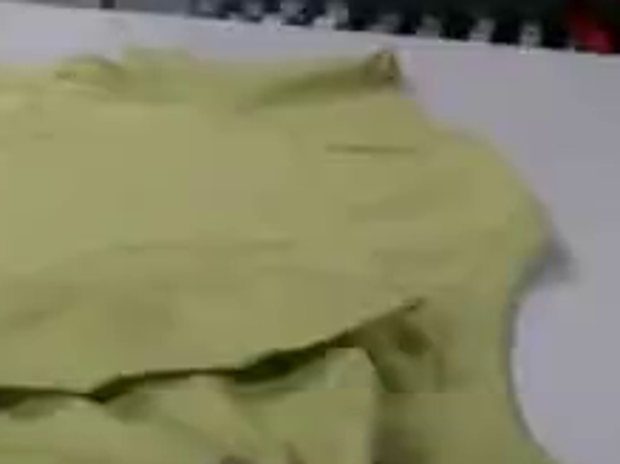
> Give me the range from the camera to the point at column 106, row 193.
386mm
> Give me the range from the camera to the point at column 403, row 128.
458mm
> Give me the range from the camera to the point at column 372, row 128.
458mm
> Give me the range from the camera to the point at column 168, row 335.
283mm
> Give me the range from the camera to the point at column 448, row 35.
1415mm
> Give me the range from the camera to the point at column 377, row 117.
471mm
